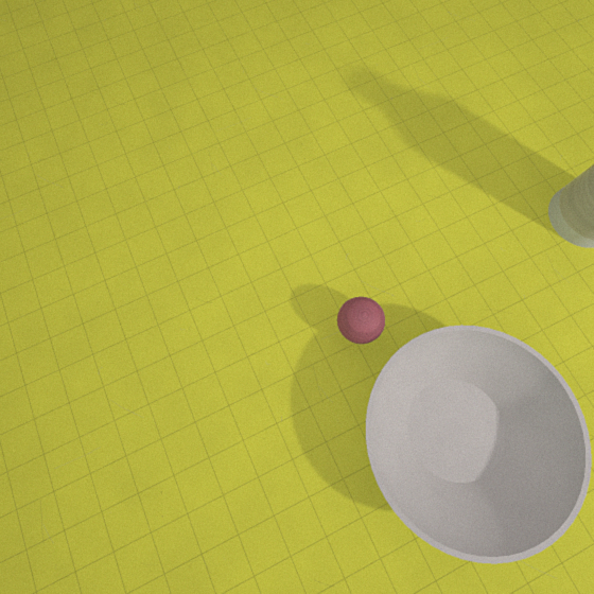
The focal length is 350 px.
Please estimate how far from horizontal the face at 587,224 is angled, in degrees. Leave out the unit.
90
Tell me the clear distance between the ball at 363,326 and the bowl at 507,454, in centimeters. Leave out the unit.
2.2
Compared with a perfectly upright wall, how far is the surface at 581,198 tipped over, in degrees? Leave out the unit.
0
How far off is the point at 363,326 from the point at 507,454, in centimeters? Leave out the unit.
15.3
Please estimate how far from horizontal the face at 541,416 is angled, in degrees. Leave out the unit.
43
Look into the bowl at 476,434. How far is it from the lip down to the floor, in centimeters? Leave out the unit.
3.5
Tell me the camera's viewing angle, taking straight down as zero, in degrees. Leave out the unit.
15
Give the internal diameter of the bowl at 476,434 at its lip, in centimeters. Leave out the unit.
15.1
